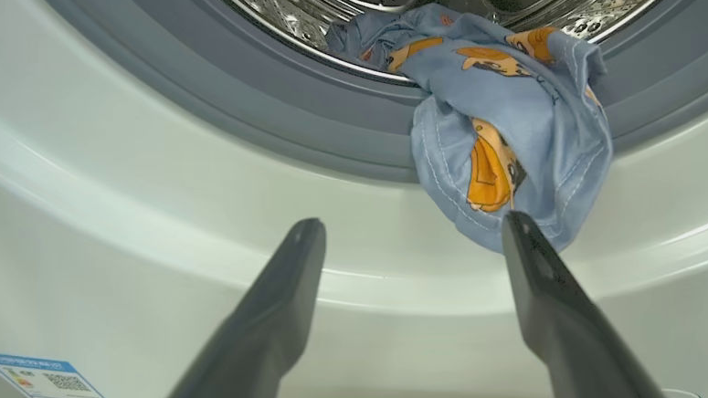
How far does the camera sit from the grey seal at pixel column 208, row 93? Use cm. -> 19.1 centimetres.
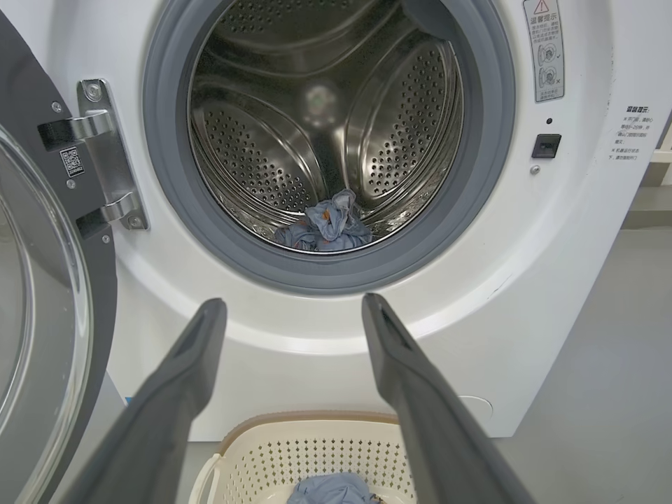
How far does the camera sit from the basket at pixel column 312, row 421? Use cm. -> 44.4 centimetres.
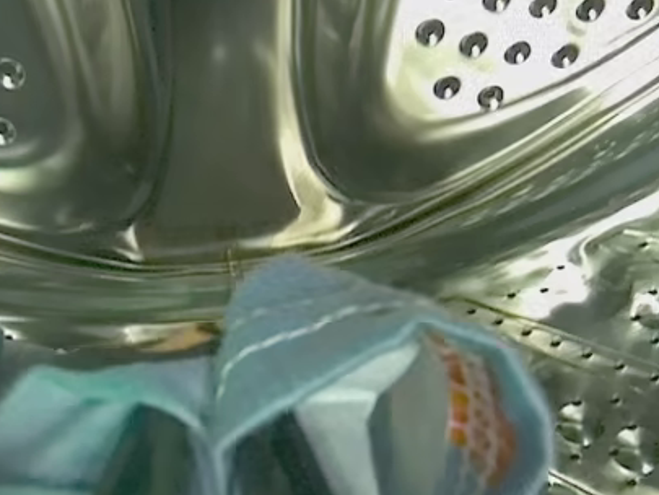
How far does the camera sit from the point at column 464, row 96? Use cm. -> 25.9 centimetres.
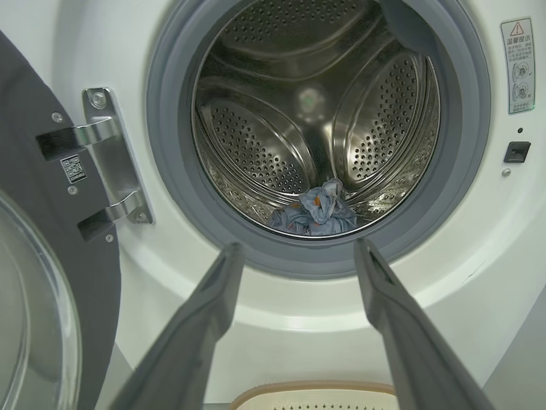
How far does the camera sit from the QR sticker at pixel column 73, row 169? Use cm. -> 23.6 centimetres.
